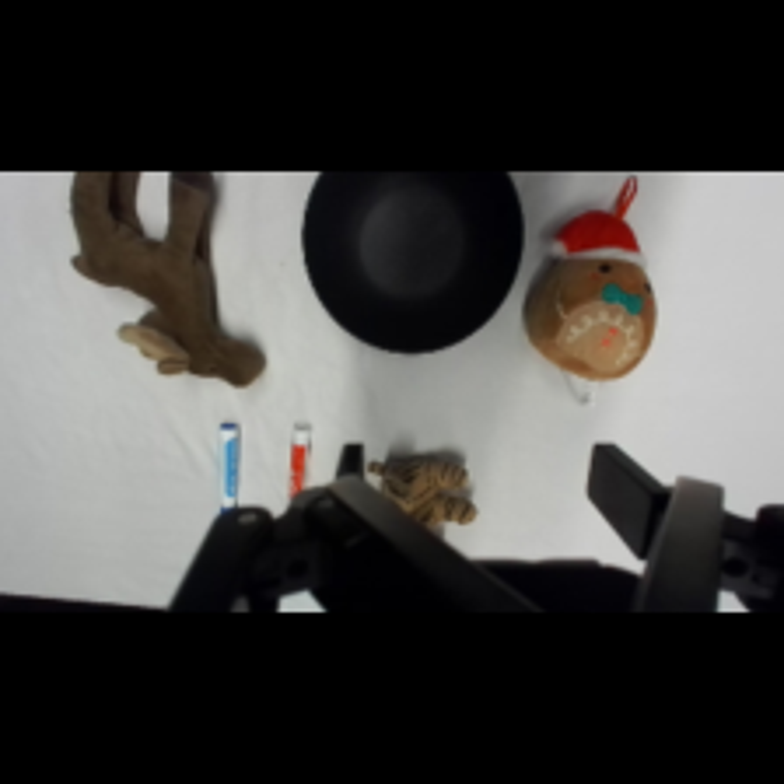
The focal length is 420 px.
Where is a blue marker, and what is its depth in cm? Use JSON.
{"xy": [229, 460], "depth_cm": 45.3}
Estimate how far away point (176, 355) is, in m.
0.371
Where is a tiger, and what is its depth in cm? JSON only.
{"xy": [425, 484], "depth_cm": 43.7}
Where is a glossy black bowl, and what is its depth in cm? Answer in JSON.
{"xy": [414, 257], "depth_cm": 39.0}
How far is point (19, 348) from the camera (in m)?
0.427
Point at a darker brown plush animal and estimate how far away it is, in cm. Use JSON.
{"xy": [166, 281], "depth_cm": 35.7}
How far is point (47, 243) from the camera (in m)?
0.395
